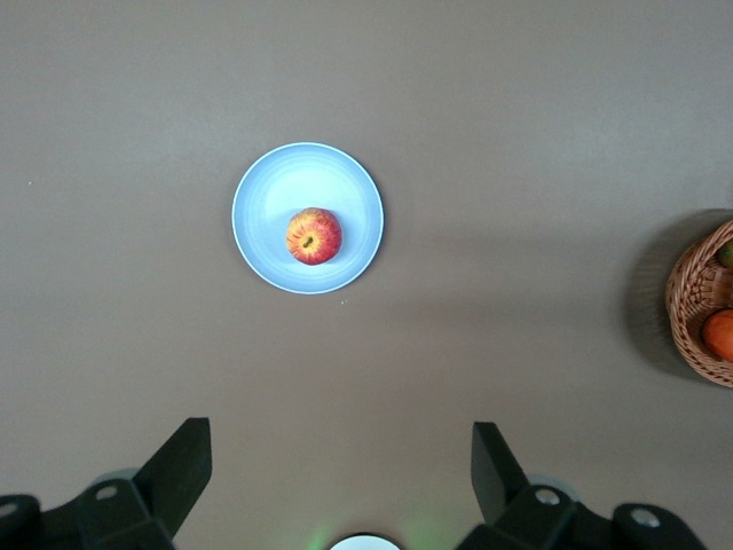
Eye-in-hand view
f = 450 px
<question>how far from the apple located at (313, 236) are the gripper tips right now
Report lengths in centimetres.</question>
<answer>40.8 centimeters</answer>
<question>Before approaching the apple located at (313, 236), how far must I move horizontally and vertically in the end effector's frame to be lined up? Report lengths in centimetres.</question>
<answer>6.1 centimeters to the left, then 8.2 centimeters up</answer>
